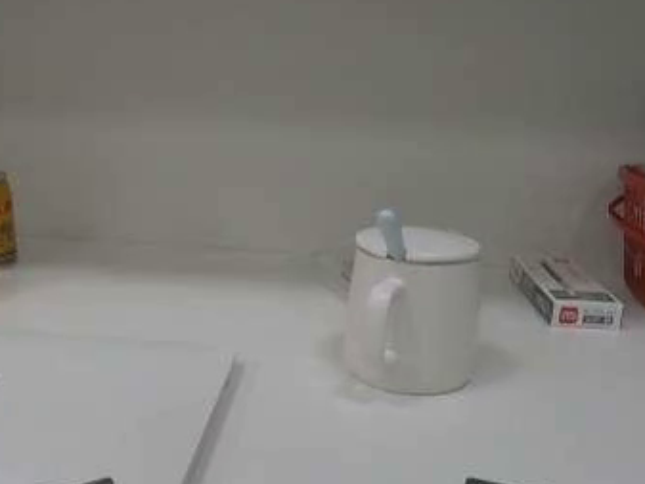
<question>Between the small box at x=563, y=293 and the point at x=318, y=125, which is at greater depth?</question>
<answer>the point at x=318, y=125</answer>
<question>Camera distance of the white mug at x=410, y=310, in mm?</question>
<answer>485 mm</answer>
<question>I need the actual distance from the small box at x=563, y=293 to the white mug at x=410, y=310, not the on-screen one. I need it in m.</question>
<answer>0.230 m</answer>
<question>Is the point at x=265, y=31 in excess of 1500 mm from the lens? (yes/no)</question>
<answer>no</answer>
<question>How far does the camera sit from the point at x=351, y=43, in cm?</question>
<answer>77.5 cm</answer>
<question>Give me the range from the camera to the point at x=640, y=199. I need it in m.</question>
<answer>0.690 m</answer>
